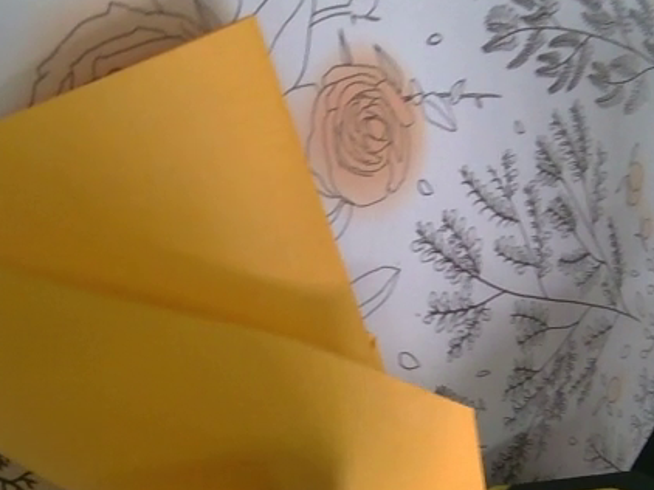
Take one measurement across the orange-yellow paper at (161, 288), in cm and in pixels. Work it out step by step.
True span ≈ 6.8 cm
Edge pixels: (54, 483), (276, 83)
Span in the image = √((276 - 54)² + (483 - 83)²) = 457 px
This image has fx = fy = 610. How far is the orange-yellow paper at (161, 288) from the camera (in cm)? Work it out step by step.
Depth = focal length · true span / span in the image = 610 · 6.8 / 457 = 9.1 cm
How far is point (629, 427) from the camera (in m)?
0.213
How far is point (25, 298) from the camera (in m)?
0.076
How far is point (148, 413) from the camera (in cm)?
8.7
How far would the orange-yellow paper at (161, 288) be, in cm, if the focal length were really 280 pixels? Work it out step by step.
Depth = focal length · true span / span in the image = 280 · 6.8 / 457 = 4.2 cm
